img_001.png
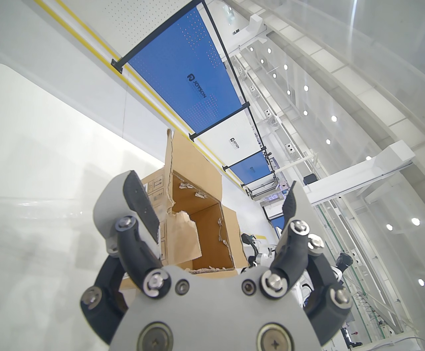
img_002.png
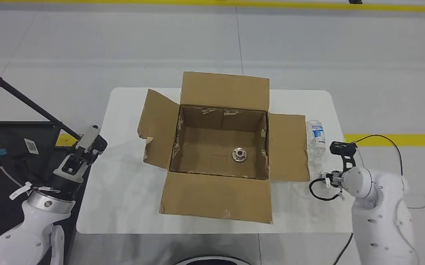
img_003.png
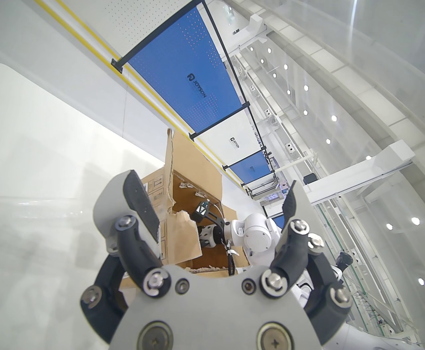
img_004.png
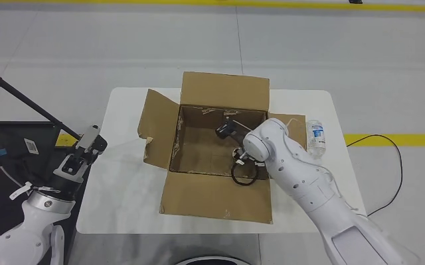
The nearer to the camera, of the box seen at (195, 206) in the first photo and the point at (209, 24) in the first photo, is the box seen at (195, 206) in the first photo.
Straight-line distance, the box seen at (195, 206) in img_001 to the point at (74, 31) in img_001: 204 centimeters.
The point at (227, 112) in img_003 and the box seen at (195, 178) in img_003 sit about 241 centimeters from each other.
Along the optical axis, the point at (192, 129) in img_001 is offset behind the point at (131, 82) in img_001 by 96 centimeters.
